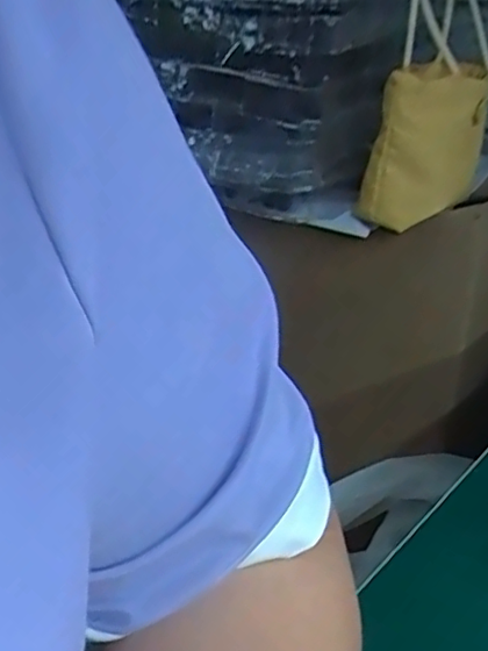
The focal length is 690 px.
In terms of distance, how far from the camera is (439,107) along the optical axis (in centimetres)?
66.3

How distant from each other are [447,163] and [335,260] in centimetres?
16.3

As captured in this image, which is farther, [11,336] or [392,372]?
[392,372]

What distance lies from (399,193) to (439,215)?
0.05 meters

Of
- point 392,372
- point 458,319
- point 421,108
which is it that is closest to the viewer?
point 421,108

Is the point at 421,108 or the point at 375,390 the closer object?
the point at 421,108

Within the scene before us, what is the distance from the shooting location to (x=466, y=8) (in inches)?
30.24

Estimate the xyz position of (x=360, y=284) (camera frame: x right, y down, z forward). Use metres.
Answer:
(0.124, -0.040, 0.784)

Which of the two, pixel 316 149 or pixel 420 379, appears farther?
pixel 420 379

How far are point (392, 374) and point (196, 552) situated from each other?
25.25 inches

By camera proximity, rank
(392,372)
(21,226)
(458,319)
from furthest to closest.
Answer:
(392,372)
(458,319)
(21,226)

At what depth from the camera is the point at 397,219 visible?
2.354 feet

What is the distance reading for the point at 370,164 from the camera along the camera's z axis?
720mm

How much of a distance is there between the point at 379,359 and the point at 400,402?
0.205 feet

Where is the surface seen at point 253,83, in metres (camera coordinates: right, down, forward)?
(0.006, -0.237, 0.742)

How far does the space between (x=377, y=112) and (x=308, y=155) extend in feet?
0.24

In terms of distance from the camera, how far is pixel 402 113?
67.4 cm

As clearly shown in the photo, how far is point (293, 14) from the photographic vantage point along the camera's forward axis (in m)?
0.71

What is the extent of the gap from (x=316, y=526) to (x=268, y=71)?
1.902 feet

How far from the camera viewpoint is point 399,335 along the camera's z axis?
79.2 centimetres

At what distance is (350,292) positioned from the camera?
794 mm

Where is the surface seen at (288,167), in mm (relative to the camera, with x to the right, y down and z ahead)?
(41, -149, 712)

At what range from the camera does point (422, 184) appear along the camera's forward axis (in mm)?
671
